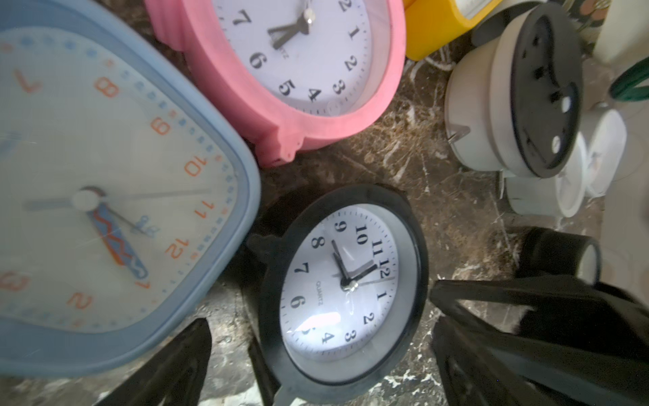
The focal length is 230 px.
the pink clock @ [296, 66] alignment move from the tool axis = left: 0.01 meters, then up: 0.09 meters
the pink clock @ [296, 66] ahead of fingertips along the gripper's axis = 0.06 meters
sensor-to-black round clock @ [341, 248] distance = 0.12 meters
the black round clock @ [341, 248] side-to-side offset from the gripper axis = right: 0.01 meters
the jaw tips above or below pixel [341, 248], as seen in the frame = below
